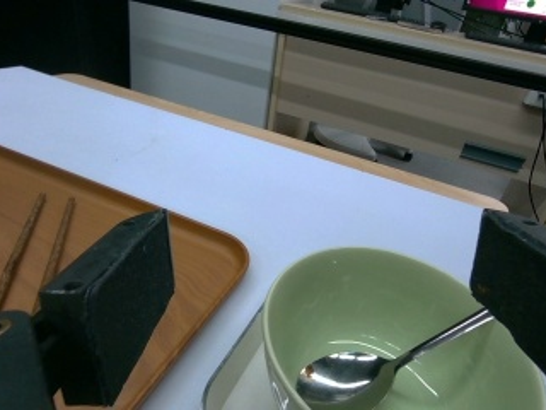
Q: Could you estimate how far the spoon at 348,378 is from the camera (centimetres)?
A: The camera is 17.8 centimetres from the spoon at 348,378.
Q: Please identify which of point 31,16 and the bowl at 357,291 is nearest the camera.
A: I'd say the bowl at 357,291.
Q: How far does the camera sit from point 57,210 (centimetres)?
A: Somewhere near 31.0 centimetres.
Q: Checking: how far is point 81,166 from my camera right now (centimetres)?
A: Approximately 38.5 centimetres.
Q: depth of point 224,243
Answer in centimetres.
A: Roughly 29.5 centimetres.
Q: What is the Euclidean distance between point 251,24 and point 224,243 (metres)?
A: Somewhere around 1.062 metres.
